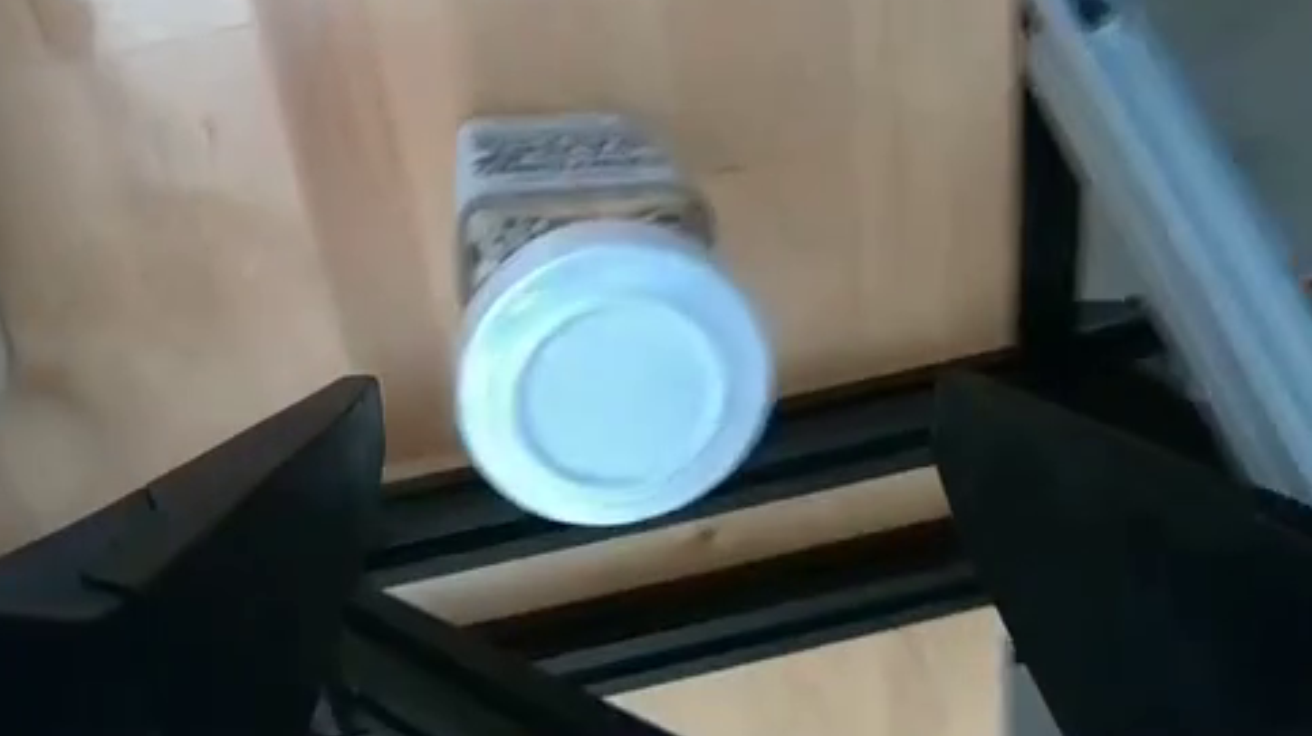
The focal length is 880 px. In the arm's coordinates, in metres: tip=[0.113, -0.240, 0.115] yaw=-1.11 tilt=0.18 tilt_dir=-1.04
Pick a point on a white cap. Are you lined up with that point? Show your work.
White cap: at (617, 351)
Where the gripper would land: (631, 392)
Error right in the picture ≈ -0.002 m
Error up in the picture ≈ 0.007 m
Picture right, in the arm's axes = (cos(yaw), sin(yaw)) = (cos(-1.11), sin(-1.11)) = (0.445, -0.896)
Picture up, in the arm's axes = (-sin(yaw), cos(yaw)) = (0.896, 0.445)
Move = error right * picture right + error up * picture up = -0.002 * (0.445, -0.896) + 0.007 * (0.896, 0.445) = (0.005, 0.005) m
New position = tip + move = (0.113, -0.240) + (0.005, 0.005) = (0.118, -0.235) m
Distance to move = sqrt(0.005^2 + 0.005^2) = 0.007 m
Lined up (within 0.02 m)? 0.007 < 0.02, so yes
